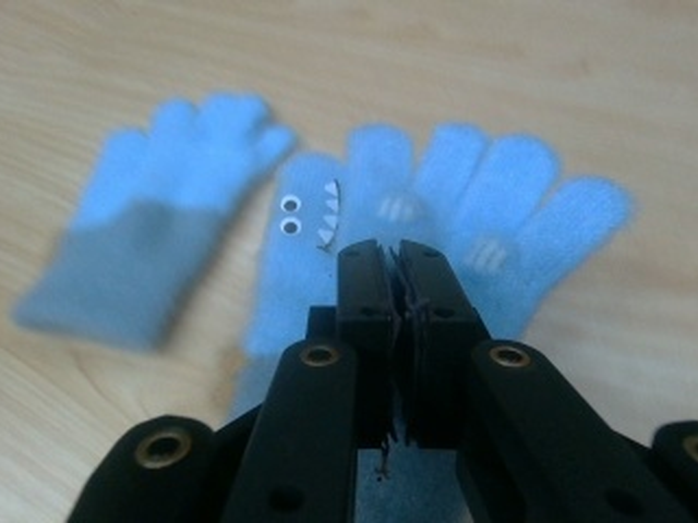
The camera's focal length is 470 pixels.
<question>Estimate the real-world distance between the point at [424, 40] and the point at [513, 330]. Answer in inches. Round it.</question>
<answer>6 in.</answer>
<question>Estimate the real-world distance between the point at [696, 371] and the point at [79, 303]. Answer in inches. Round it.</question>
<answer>9 in.</answer>
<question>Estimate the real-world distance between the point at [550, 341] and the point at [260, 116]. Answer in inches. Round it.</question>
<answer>6 in.</answer>
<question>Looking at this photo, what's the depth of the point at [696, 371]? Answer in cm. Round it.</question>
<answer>16 cm.</answer>
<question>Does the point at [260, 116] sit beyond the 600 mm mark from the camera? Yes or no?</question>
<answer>No.</answer>
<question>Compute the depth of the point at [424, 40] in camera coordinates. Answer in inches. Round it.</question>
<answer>10 in.</answer>
